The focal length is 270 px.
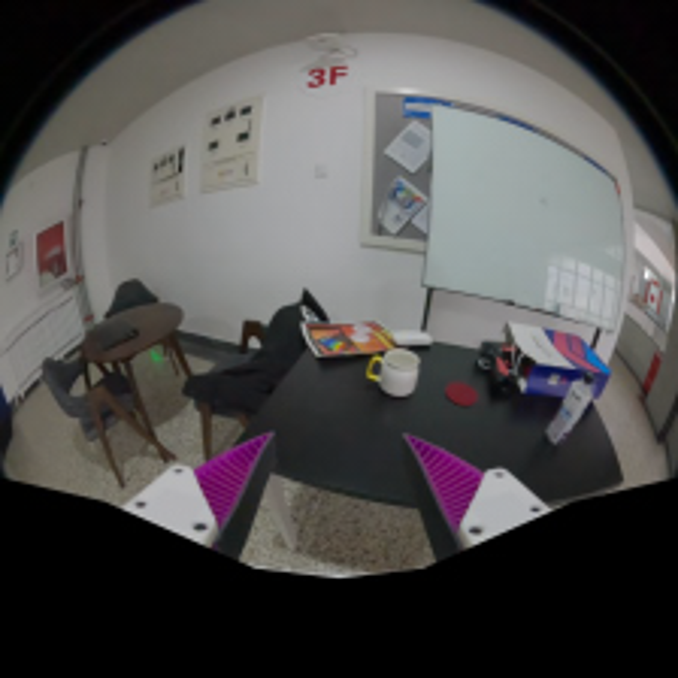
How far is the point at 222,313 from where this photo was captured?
2054mm

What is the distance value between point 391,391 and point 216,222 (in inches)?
70.99

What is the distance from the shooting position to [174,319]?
47.07 inches

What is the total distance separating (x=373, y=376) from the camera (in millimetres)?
645

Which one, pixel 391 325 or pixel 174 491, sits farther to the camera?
pixel 391 325

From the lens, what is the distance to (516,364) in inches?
26.97

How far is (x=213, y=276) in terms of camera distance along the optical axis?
191.6cm

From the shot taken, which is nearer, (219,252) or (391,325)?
(391,325)

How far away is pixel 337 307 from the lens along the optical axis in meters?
1.74

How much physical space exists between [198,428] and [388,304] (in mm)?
1488

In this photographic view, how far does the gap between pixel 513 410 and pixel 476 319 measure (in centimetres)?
105.0

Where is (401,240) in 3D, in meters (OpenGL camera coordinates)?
(0.354, 0.560, -1.424)

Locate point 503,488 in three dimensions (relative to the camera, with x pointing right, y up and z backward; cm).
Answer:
(6.8, -6.2, -7.9)

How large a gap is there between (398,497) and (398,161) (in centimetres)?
152.3

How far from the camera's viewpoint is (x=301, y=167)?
1.38 metres

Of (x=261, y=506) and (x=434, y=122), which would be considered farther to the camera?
(x=261, y=506)

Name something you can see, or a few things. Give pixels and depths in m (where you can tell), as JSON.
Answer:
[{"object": "whiteboard", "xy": [516, 213], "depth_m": 0.848}, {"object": "small round table", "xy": [137, 343], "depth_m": 0.959}, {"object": "white cup", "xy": [394, 373], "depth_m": 0.581}, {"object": "dark table", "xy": [364, 440], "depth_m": 0.494}, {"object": "clear bottle", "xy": [573, 407]}]

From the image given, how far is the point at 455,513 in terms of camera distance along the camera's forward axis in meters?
0.08
